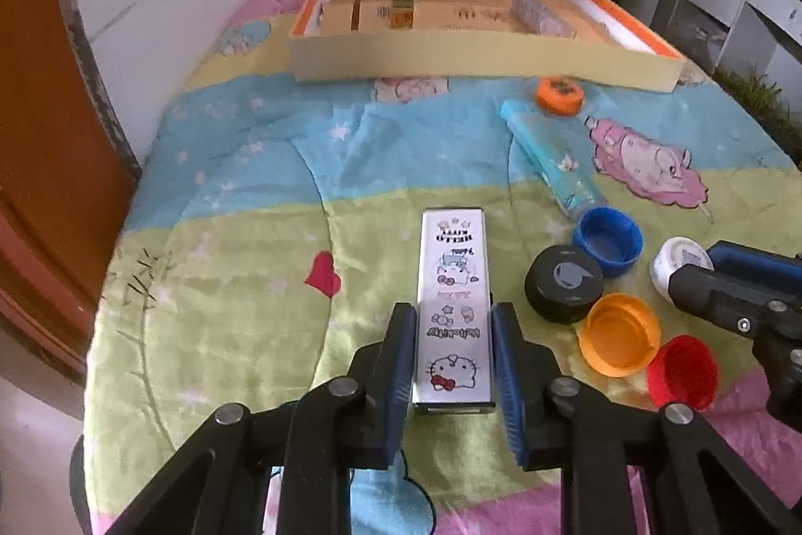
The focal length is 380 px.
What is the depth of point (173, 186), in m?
0.155
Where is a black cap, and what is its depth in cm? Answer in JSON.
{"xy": [562, 282], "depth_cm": 13.4}
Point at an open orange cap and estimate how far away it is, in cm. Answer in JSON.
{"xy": [620, 333], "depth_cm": 12.8}
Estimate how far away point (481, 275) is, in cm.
12.7
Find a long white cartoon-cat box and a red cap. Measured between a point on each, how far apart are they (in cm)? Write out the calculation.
Long white cartoon-cat box: pixel (453, 278), depth: about 12.6 cm
Red cap: pixel (682, 370), depth: about 11.8 cm
Gap in the image plane: about 9.6 cm
Depth gap = 12.6 - 11.8 = 0.8 cm
Distance = sqrt(gap in the image plane^2 + depth gap^2) = sqrt(9.6^2 + 0.8^2) = 9.6 cm
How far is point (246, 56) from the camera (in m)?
0.242
